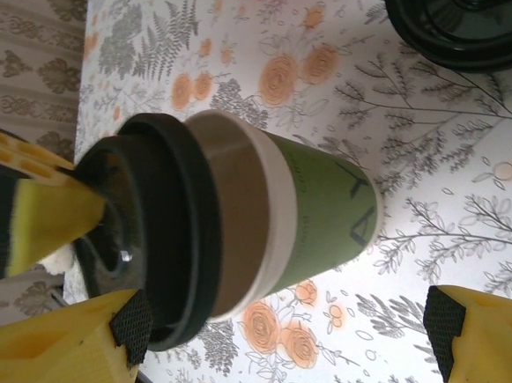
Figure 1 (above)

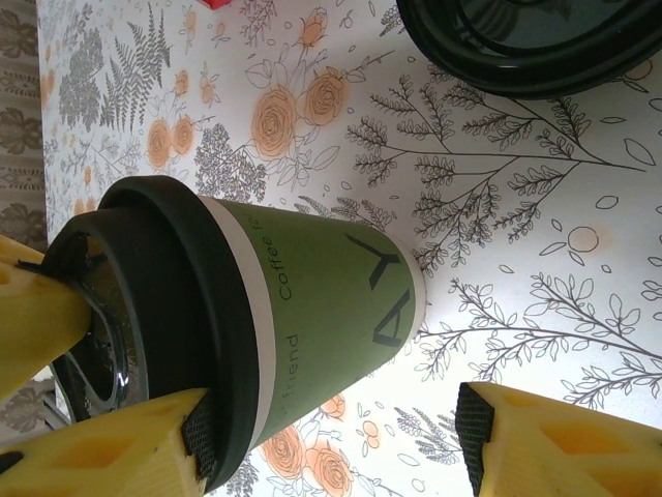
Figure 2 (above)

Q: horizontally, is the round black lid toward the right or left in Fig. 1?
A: Left.
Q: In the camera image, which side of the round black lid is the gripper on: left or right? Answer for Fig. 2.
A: Left.
